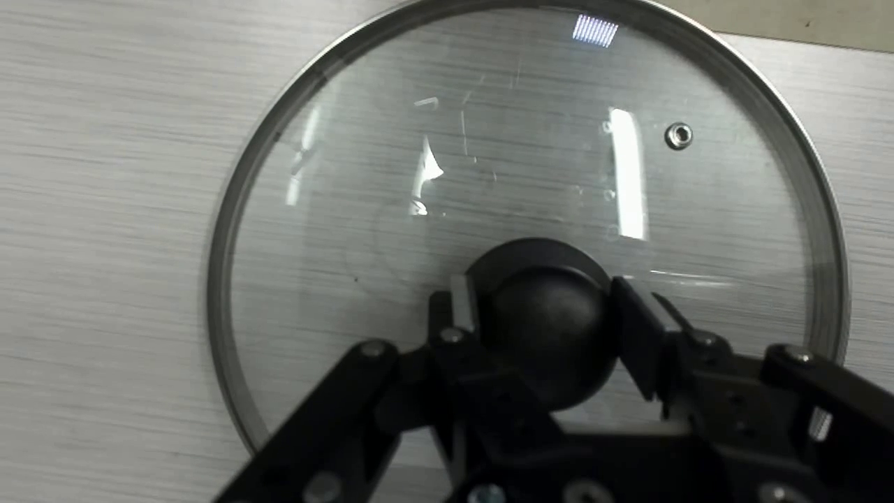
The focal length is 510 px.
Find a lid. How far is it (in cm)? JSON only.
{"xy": [492, 123], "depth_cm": 19.8}
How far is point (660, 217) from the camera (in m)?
0.20
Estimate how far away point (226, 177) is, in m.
0.20
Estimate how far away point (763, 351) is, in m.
0.21
